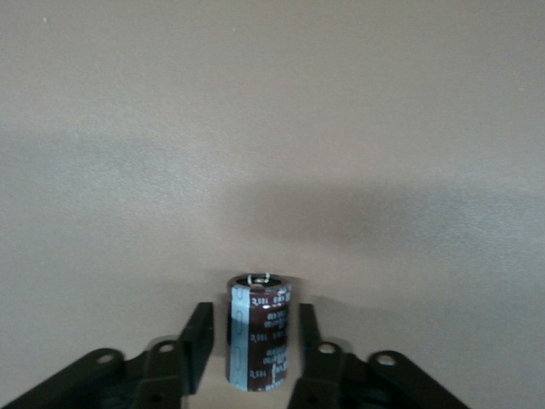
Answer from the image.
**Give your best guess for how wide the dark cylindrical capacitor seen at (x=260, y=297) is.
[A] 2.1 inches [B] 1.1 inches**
B

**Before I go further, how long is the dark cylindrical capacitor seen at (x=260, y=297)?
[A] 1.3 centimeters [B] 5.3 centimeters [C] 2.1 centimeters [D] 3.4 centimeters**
B

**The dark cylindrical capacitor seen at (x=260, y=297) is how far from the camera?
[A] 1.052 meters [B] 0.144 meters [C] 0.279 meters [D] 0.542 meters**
B

